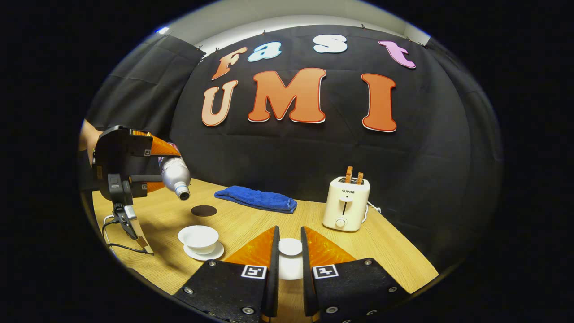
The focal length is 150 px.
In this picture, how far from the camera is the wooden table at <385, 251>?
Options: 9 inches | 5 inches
9 inches
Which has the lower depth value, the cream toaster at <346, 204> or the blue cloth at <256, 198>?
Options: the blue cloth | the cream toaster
the cream toaster
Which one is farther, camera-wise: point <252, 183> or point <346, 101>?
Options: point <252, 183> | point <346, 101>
point <252, 183>
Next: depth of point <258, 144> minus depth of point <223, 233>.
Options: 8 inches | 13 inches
13 inches
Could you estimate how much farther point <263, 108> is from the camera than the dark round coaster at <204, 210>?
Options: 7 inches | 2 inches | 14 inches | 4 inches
7 inches
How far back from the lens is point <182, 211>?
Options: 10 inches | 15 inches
15 inches
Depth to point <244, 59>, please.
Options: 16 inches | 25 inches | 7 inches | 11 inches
25 inches
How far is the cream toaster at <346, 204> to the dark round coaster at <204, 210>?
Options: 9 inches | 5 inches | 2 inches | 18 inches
18 inches
